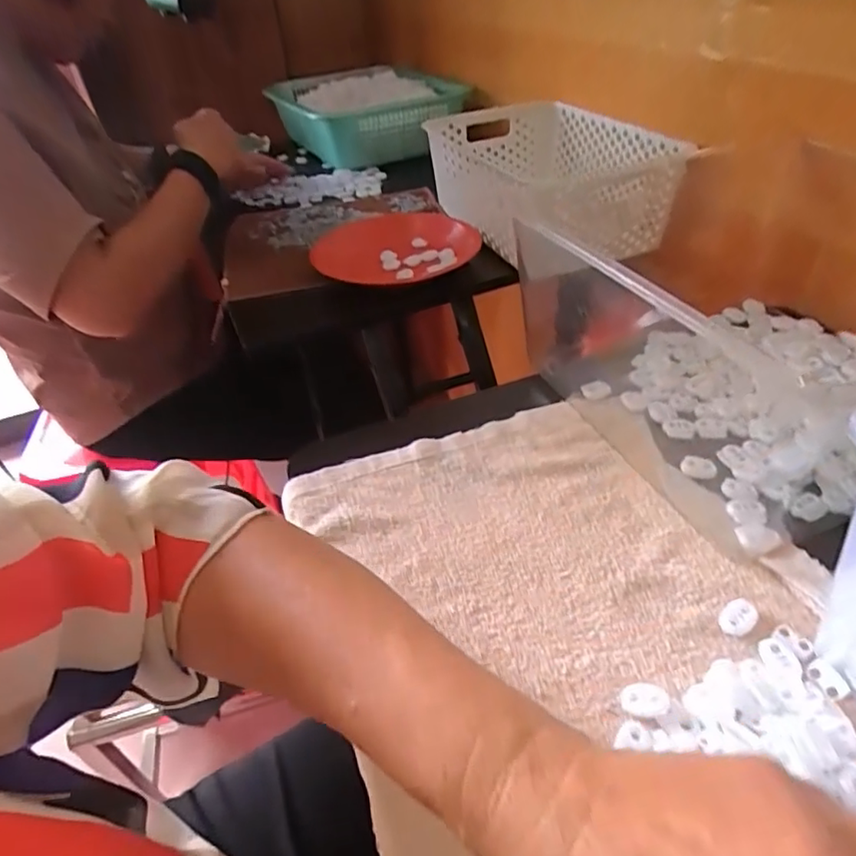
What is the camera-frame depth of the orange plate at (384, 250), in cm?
71.6
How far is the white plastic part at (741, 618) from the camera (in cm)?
31.5
